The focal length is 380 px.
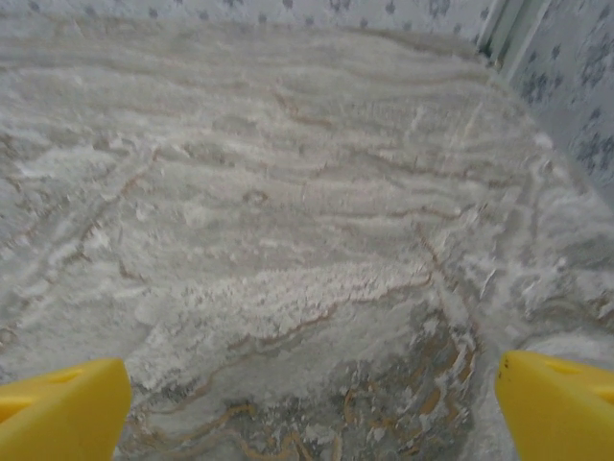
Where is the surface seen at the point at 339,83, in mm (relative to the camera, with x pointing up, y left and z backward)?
(129, -27, -326)

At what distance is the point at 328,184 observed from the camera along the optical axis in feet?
0.78

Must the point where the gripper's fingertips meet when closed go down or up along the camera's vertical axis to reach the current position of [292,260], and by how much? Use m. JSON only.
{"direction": "up", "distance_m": 0.020}

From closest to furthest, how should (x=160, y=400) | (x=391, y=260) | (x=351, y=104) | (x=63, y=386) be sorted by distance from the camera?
(x=63, y=386) → (x=160, y=400) → (x=391, y=260) → (x=351, y=104)

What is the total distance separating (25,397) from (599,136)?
1.448 feet

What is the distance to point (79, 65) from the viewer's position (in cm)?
30.8

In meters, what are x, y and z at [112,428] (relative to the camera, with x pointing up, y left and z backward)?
(-0.047, 0.046, -0.088)

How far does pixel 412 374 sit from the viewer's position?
16.2 centimetres

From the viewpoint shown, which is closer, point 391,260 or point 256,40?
point 391,260

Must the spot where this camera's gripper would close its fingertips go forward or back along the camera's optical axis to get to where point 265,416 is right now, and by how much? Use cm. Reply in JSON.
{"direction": "forward", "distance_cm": 5.3}

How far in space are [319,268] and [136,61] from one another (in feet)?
0.84

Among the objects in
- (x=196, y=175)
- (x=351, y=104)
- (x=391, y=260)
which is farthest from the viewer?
(x=351, y=104)

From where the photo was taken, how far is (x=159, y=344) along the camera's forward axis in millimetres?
161

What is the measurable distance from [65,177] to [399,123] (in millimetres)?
233

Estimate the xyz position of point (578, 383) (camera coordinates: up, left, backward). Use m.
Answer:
(-0.030, -0.052, -0.072)

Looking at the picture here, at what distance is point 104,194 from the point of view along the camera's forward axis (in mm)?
216

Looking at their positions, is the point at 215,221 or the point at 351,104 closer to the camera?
the point at 215,221

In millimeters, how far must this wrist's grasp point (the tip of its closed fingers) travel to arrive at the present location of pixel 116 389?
47

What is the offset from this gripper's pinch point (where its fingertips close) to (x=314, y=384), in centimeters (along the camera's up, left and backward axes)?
(-2.9, -0.1, -6.3)

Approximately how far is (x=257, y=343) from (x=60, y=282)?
0.10 meters

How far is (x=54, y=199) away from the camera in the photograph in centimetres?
21.0

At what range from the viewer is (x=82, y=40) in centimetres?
33.6

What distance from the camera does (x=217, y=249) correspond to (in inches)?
7.78

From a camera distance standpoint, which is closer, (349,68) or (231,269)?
(231,269)

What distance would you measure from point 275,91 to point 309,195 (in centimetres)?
12.3

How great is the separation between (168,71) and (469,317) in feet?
0.97

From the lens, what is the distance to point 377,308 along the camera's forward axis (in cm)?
18.3
